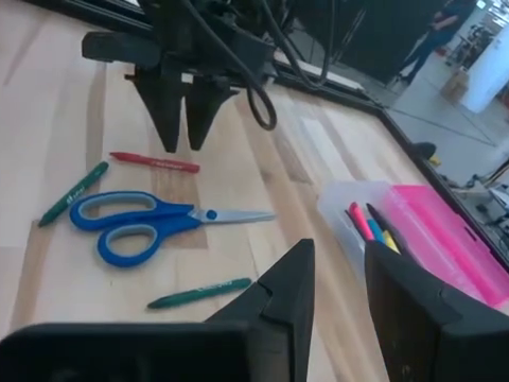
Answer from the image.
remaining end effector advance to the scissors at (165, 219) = 18.5 centimetres
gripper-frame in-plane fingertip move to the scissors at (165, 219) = 13.9 centimetres to the left, 7.4 centimetres down
